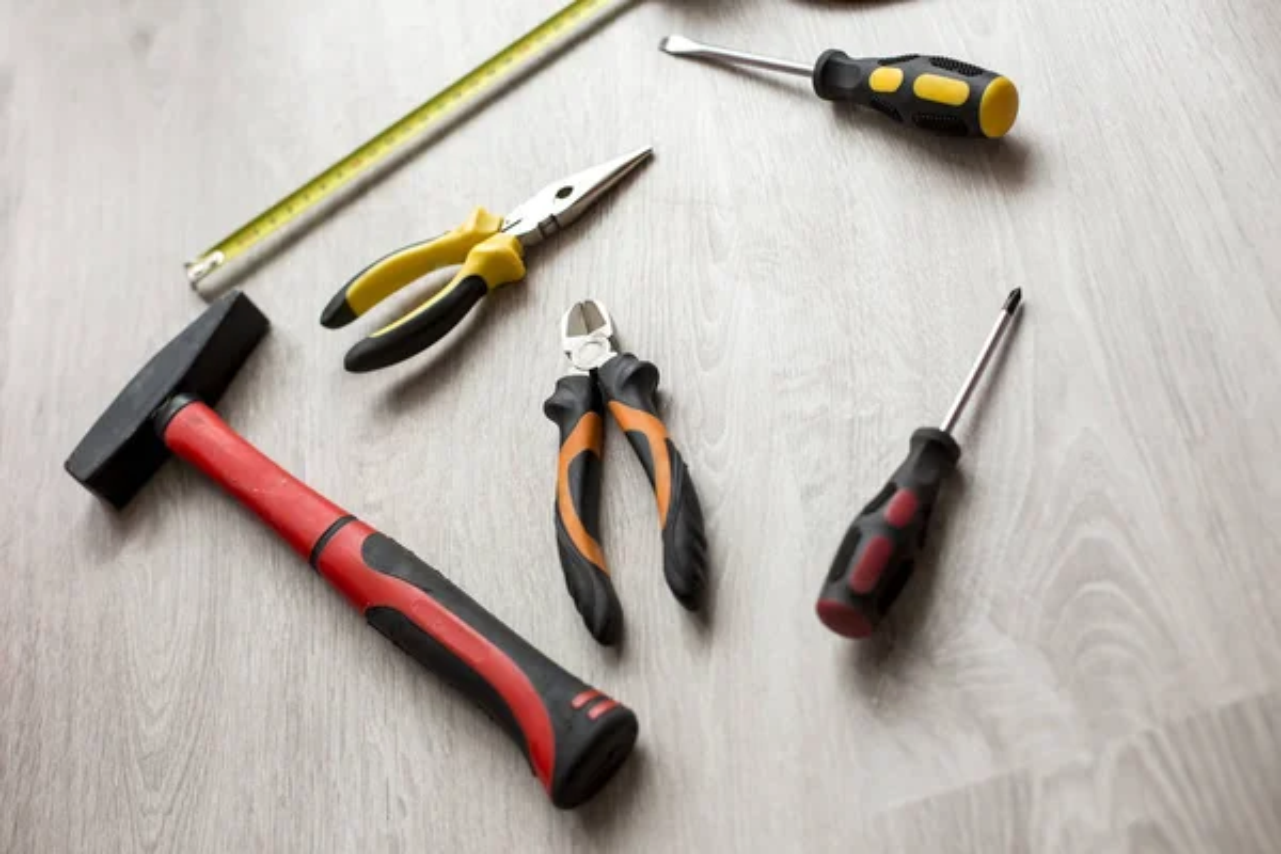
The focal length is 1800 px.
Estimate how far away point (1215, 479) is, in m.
0.703
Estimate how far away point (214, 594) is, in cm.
80.8
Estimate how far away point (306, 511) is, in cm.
78.2
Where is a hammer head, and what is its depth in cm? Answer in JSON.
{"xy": [154, 387], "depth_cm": 84.3}
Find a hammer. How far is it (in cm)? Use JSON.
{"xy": [353, 556], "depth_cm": 76.1}
